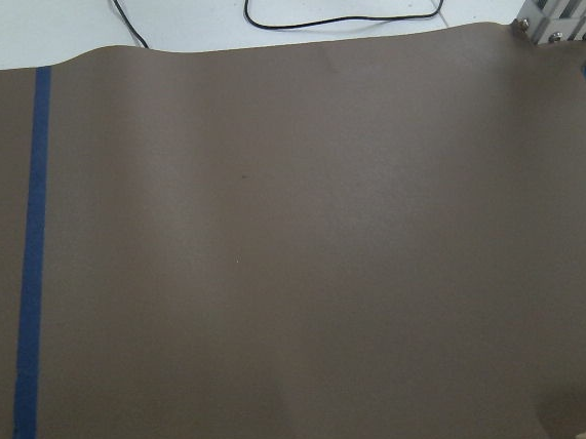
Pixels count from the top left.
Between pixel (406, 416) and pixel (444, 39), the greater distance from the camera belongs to pixel (444, 39).
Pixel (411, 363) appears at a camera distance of 0.242m.
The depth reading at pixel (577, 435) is 0.229m.
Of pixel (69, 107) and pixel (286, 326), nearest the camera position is pixel (286, 326).
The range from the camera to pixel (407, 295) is 0.262m.
